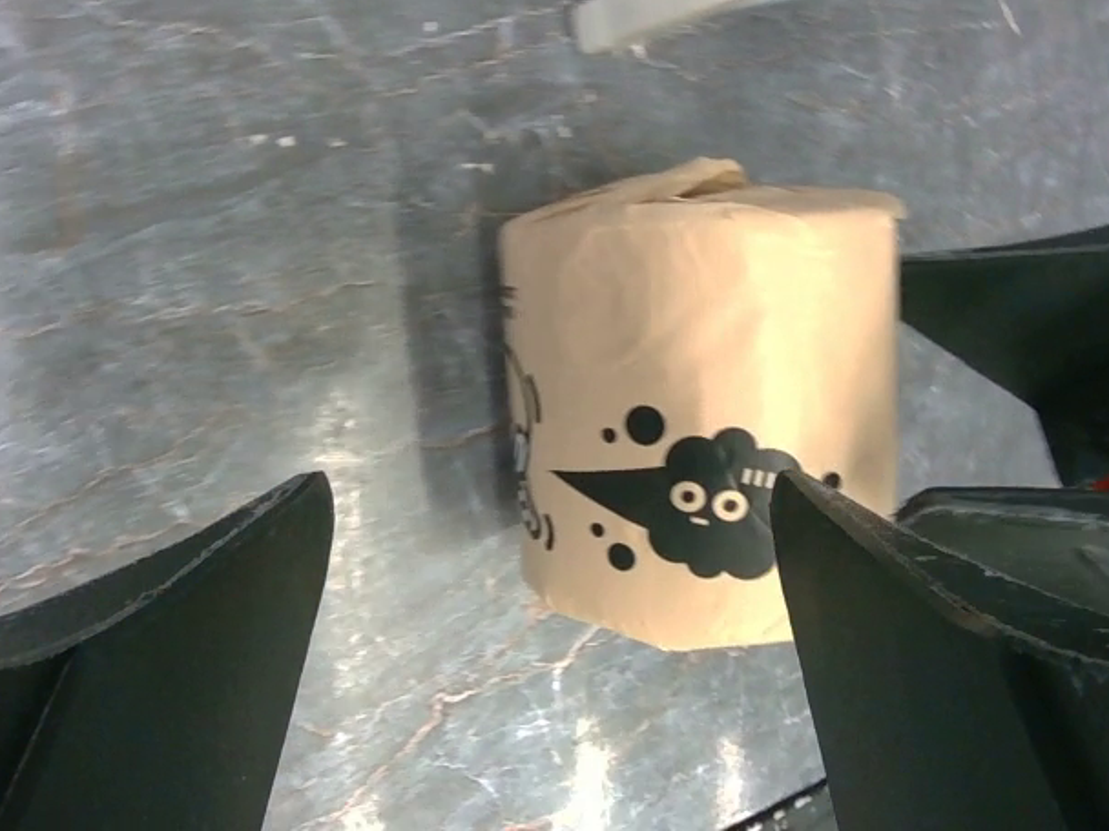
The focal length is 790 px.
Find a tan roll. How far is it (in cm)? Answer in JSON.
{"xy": [701, 288], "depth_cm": 17.9}
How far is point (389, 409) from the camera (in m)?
0.240
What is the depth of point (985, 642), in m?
0.076
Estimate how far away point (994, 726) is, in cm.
7.4
